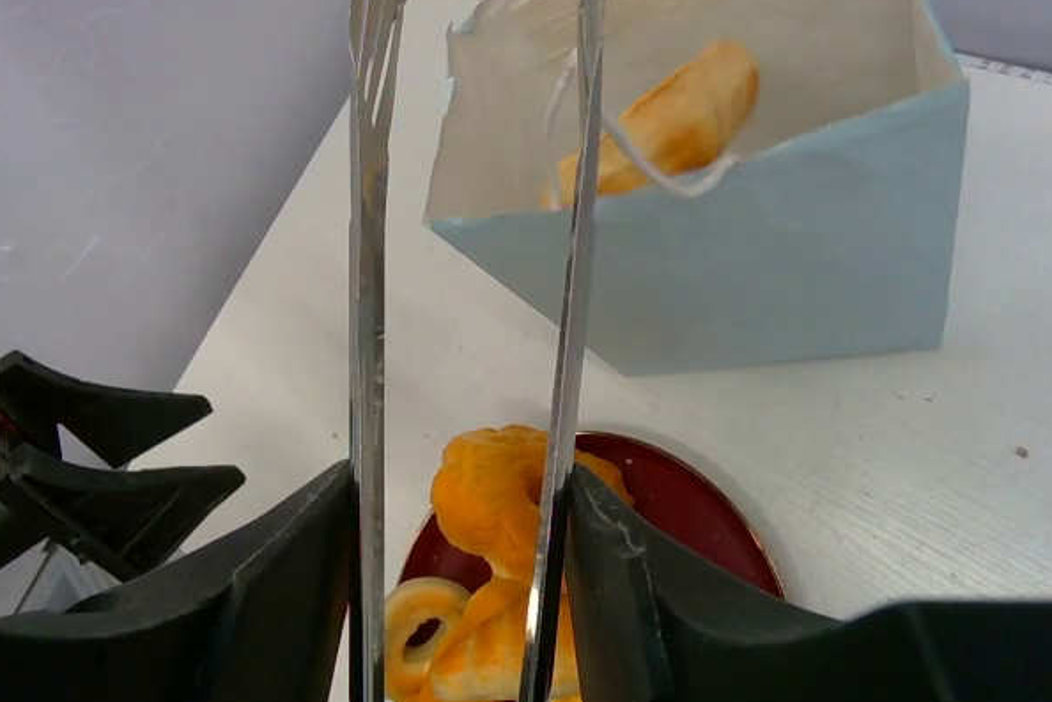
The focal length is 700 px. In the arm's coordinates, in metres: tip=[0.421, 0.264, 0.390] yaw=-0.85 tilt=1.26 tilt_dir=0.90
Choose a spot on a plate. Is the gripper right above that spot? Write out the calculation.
Plate: at (677, 499)
Going straight down, the gripper lands at: (755, 583)
Offset right in the image ≈ -0.046 m
Offset up in the image ≈ 0.059 m
Image right, in the arm's axes = (cos(yaw), sin(yaw)) = (cos(-0.85), sin(-0.85)) = (0.660, -0.751)
Image up, in the arm's axes = (-sin(yaw), cos(yaw)) = (0.751, 0.660)
Move = offset right * image right + offset up * image up = -0.046 * (0.660, -0.751) + 0.059 * (0.751, 0.660) = (0.014, 0.073) m
New position = tip + move = (0.421, 0.264) + (0.014, 0.073) = (0.435, 0.337) m
Distance to move = sqrt(0.014^2 + 0.073^2) = 0.074 m
Lined up (within 0.02 m)? 0.074 >= 0.02, so no
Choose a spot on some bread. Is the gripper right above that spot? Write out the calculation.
Bread: at (477, 667)
Going straight down, the gripper lands at: (755, 583)
Offset right in the image ≈ -0.154 m
Offset up in the image ≈ -0.052 m
Image right, in the arm's axes = (cos(yaw), sin(yaw)) = (cos(-0.85), sin(-0.85)) = (0.660, -0.751)
Image up, in the arm's axes = (-sin(yaw), cos(yaw)) = (0.751, 0.660)
Move = offset right * image right + offset up * image up = -0.154 * (0.660, -0.751) + (-0.052) * (0.751, 0.660) = (-0.141, 0.081) m
New position = tip + move = (0.421, 0.264) + (-0.141, 0.081) = (0.280, 0.345) m
Distance to move = sqrt((-0.141)^2 + 0.081^2) = 0.163 m
Lined up (within 0.02 m)? 0.163 >= 0.02, so no
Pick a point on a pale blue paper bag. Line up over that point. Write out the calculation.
Pale blue paper bag: at (815, 256)
Going straight down, the gripper lands at: (755, 583)
Offset right in the image ≈ 0.070 m
Offset up in the image ≈ 0.131 m
Image right, in the arm's axes = (cos(yaw), sin(yaw)) = (cos(-0.85), sin(-0.85)) = (0.660, -0.751)
Image up, in the arm's axes = (-sin(yaw), cos(yaw)) = (0.751, 0.660)
Move = offset right * image right + offset up * image up = 0.070 * (0.660, -0.751) + 0.131 * (0.751, 0.660) = (0.145, 0.034) m
New position = tip + move = (0.421, 0.264) + (0.145, 0.034) = (0.566, 0.298) m
Distance to move = sqrt(0.145^2 + 0.034^2) = 0.149 m
Lined up to begin with (within 0.02 m)? 0.149 >= 0.02, so no
